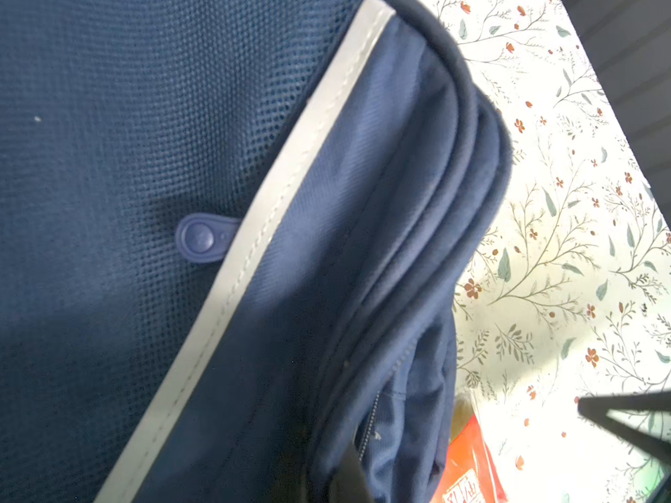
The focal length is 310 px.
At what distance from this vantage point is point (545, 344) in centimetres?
31.6

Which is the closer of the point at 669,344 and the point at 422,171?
the point at 422,171

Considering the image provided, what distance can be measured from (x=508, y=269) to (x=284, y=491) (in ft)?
1.03

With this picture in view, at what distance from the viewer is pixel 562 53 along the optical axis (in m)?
0.45

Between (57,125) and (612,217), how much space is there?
20.97 inches

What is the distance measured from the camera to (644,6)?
0.45m

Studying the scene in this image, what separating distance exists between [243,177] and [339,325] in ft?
0.14

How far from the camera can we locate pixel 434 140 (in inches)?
2.77

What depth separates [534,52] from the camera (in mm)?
417

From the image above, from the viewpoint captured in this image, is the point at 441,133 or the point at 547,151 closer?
the point at 441,133

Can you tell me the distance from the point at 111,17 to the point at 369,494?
12.2 centimetres

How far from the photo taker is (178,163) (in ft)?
0.25

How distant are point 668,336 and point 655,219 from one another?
147 mm

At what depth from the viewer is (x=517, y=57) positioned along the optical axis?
1.313 ft

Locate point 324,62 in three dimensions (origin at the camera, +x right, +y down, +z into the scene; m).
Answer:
(-0.003, -0.045, 0.077)

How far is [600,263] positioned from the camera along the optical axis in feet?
1.24

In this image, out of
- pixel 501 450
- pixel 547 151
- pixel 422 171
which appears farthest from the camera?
pixel 547 151

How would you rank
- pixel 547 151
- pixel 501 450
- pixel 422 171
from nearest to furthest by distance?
pixel 422 171 → pixel 501 450 → pixel 547 151

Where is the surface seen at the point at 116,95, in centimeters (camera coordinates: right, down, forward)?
(-5.7, -3.8, 7.5)

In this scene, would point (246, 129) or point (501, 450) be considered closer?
point (246, 129)

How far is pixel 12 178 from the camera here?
6.7 cm

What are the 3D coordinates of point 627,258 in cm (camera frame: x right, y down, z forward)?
(35.6, 0.8, 40.2)
